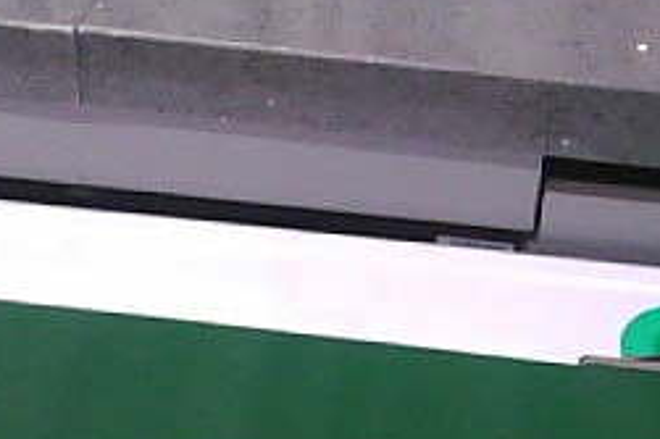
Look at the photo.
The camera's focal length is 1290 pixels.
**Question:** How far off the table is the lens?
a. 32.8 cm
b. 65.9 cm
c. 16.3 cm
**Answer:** a.

